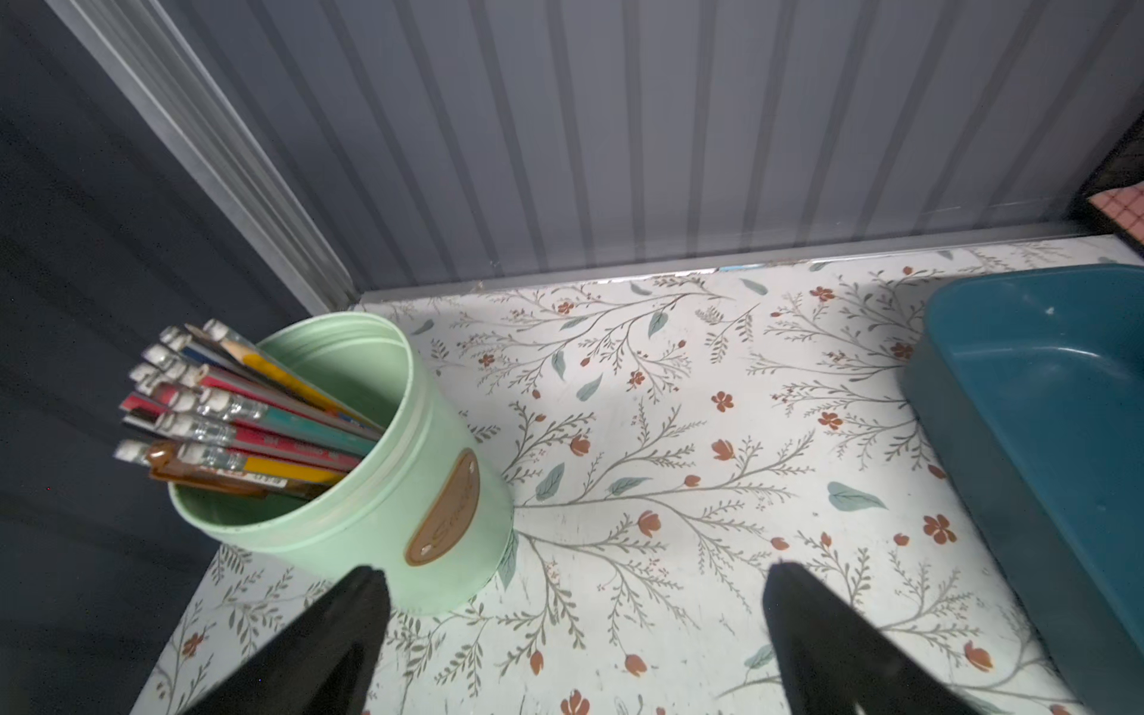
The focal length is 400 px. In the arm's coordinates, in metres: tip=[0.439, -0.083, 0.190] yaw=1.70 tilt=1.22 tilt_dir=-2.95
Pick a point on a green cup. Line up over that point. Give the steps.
Green cup: at (414, 515)
Where the gripper would land: (628, 678)
Offset right in the image ≈ -0.083 m
Offset up in the image ≈ 0.045 m
Image right, in the arm's axes = (cos(yaw), sin(yaw)) = (cos(1.70), sin(1.70)) = (-0.129, 0.992)
Image up, in the arm's axes = (-sin(yaw), cos(yaw)) = (-0.992, -0.129)
Move = offset right · image right + offset up · image up = -0.083 · (-0.129, 0.992) + 0.045 · (-0.992, -0.129) = (-0.034, -0.088) m
Goal = tip + move = (0.439, -0.083) + (-0.034, -0.088) = (0.405, -0.171) m
Length of the move = √((-0.034)² + (-0.088)²) = 0.094 m
Lined up before moving (within 0.02 m)? 0.094 ≥ 0.02, so no
